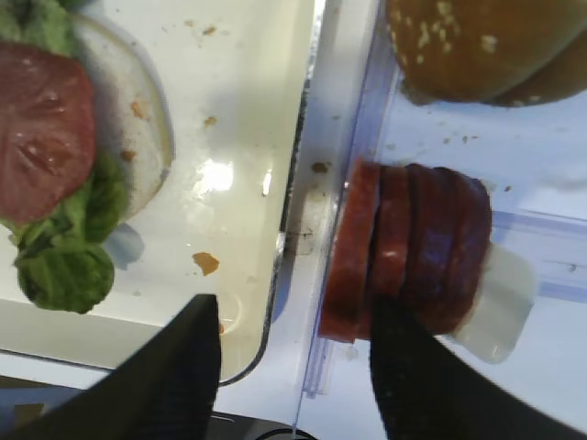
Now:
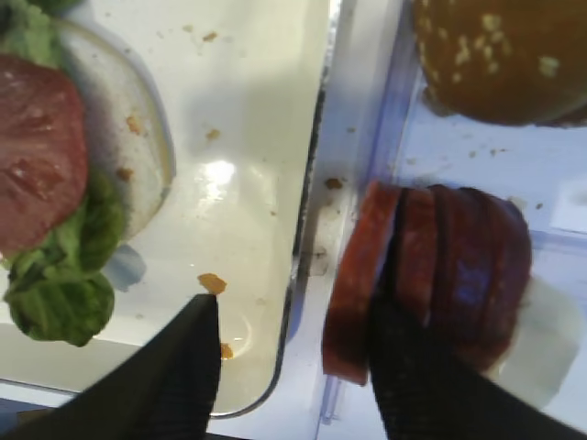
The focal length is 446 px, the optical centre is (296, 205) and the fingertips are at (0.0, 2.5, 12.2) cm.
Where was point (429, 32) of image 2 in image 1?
[399, 22]
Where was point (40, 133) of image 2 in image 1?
[53, 114]
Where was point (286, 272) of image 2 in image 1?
[274, 248]
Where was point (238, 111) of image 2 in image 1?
[234, 99]
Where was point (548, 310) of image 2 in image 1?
[506, 273]
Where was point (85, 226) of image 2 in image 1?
[90, 202]
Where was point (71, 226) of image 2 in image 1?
[79, 199]
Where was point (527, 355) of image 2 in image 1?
[488, 314]
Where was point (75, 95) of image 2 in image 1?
[86, 81]
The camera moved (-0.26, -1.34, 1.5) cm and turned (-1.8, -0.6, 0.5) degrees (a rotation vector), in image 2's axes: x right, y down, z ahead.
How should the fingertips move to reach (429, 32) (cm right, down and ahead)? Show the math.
In image 1: (399, 22)
Lens distortion: small
Without the rotation = (399, 22) rotated by (1.8, 0.6, -0.5) degrees = (404, 4)
Parallax in y = 4 - 32 = -28 px
Pixels from centre = 4 - 205 = -201 px
Depth = (focal length * move down - pixels from centre * move ahead) / parallax = (446 * (-1.34) - (-201) * 1.5) / (-28) = (-597.64 - (-301.5)) / (-28) = -296.14 / (-28) = 10.6 cm
Right of the camera = (x - centre x) * depth / focal length = (429 - 296) * 10.6 / 446 = 3.2 cm
Down from the camera = (y - centre y) * depth / focal length = (32 - 205) * 10.6 / 446 = -4.1 cm
From the fingertips = (right, down, depth) - fingertips = (3.2, -4.1, 10.6) - (0.0, 2.5, 12.2) = (3.2, -6.6, -1.6) cm
Between the fingers? no
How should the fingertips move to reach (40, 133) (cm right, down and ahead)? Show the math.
In image 1: (53, 114)
Lens distortion: small
Without the rotation = (53, 114) rotated by (1.8, 0.6, -0.5) degrees = (57, 102)
Parallax in y = 102 - 133 = -31 px
Pixels from centre = 102 - 205 = -103 px
Depth = (focal length * move down - pixels from centre * move ahead) / parallax = (446 * (-1.34) - (-103) * 1.5) / (-31) = (-597.64 - (-154.5)) / (-31) = -443.14 / (-31) = 14.3 cm
Right of the camera = (x - centre x) * depth / focal length = (40 - 296) * 14.3 / 446 = -8.2 cm
Down from the camera = (y - centre y) * depth / focal length = (133 - 205) * 14.3 / 446 = -2.3 cm
From the fingertips = (right, down, depth) - fingertips = (-8.2, -2.3, 14.3) - (0.0, 2.5, 12.2) = (-8.2, -4.8, 2.1) cm
Between the fingers? no
